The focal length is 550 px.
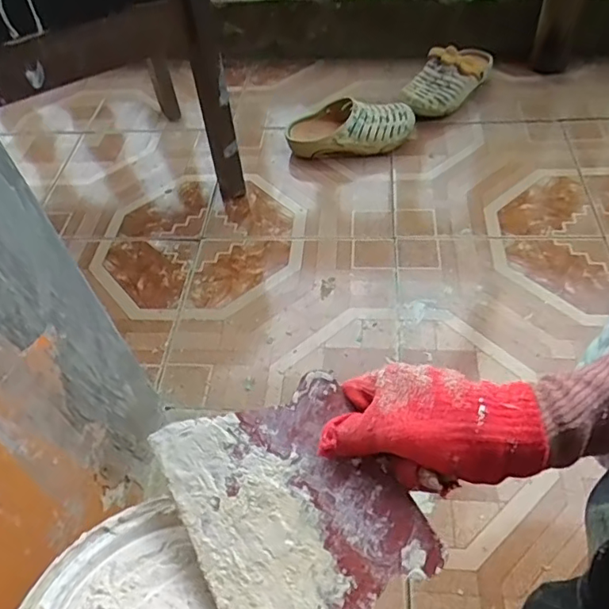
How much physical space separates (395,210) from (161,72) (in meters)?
0.527

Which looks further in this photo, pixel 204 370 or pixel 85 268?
pixel 85 268

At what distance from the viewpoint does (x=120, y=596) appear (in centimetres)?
31.8

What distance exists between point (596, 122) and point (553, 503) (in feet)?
2.372

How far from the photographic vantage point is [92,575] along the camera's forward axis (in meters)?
0.326

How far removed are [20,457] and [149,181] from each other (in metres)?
0.682

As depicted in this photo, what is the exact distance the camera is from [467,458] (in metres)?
0.309

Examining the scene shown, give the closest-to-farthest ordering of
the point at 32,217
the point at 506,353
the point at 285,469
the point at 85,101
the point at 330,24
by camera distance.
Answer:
the point at 285,469 → the point at 32,217 → the point at 506,353 → the point at 330,24 → the point at 85,101

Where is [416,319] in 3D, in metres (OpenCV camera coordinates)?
(0.148, 0.019, 0.721)

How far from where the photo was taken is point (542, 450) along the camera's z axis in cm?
30.8

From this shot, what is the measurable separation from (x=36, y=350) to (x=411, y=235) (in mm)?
572

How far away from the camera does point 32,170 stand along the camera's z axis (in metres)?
1.094

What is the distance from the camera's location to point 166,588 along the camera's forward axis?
321 mm

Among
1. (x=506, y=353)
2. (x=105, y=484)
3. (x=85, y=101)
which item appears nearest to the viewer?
(x=105, y=484)

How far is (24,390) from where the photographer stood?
15.19 inches

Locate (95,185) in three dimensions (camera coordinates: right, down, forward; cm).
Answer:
(-36.1, -20.5, 94.5)

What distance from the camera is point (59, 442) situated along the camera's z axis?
0.430 meters

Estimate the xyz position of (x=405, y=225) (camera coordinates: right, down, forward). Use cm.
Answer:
(15.5, -12.1, 83.8)

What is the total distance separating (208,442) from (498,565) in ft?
1.140

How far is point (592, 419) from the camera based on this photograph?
1.041 ft

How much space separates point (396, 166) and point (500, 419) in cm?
68.1

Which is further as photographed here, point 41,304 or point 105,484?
point 105,484

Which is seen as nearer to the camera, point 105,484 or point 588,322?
point 105,484
